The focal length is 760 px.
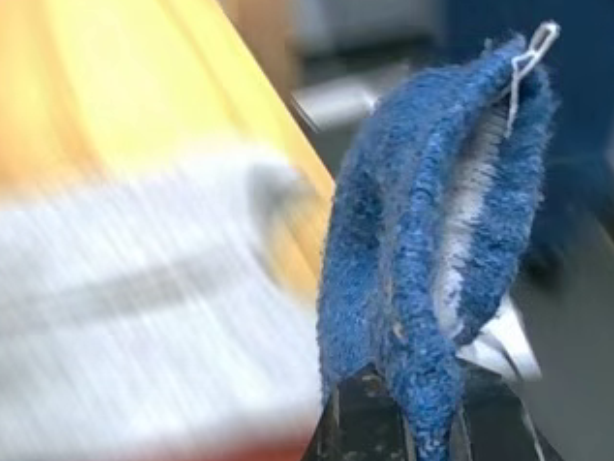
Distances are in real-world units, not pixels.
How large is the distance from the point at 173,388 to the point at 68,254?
8.6 centimetres

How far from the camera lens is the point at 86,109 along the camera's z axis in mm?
420

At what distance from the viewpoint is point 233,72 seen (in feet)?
1.458

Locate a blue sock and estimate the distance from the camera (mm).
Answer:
(436,206), 101 mm

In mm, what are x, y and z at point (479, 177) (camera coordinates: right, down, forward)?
(25, -8, 110)

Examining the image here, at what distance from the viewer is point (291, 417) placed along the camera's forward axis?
0.261 m

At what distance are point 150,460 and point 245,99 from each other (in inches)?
8.91

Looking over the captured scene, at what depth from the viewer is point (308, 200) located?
36.1 centimetres

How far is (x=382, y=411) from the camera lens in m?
0.078

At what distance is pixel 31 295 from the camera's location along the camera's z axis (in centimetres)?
30.9

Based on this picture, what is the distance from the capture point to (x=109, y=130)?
40.5 centimetres

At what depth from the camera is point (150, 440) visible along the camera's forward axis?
262 millimetres

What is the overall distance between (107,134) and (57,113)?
36 mm

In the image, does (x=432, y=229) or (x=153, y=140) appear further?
(x=153, y=140)

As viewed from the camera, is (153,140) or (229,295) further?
(153,140)

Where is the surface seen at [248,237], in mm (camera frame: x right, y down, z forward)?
(-25, 3, 331)

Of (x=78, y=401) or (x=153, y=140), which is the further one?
(x=153, y=140)
